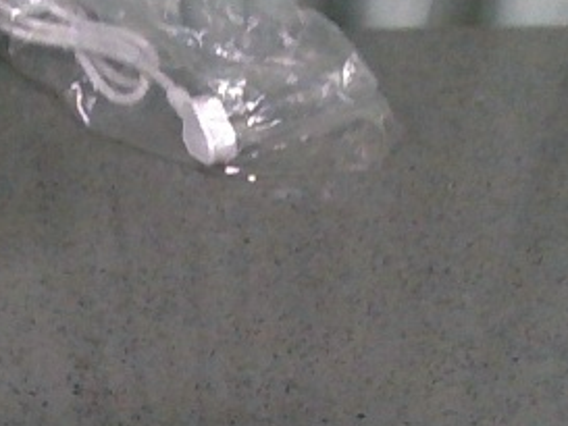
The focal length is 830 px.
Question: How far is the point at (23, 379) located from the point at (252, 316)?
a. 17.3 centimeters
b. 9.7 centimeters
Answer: b.

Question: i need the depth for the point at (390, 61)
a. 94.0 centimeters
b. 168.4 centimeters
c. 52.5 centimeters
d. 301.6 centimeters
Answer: c.

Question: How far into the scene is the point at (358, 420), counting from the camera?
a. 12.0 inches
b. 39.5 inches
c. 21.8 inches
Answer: a.

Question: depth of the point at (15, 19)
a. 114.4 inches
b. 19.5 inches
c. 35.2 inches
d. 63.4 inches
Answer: b.

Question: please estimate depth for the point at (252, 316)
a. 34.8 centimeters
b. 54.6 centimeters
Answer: a.

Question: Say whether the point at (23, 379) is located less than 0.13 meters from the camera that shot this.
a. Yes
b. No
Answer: b.

